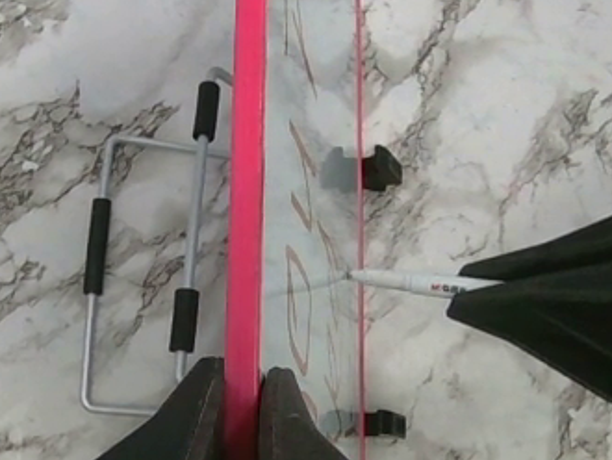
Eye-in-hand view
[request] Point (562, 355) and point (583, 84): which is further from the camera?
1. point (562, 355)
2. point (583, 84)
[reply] 2. point (583, 84)
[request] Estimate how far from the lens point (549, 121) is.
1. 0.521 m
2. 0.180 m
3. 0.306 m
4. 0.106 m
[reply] 1. 0.521 m
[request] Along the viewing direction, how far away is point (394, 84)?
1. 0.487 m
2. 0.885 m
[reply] 1. 0.487 m
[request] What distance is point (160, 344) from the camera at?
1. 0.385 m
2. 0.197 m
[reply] 1. 0.385 m
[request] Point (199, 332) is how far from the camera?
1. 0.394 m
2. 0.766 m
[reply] 1. 0.394 m
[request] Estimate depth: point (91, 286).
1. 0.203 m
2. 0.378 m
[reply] 2. 0.378 m
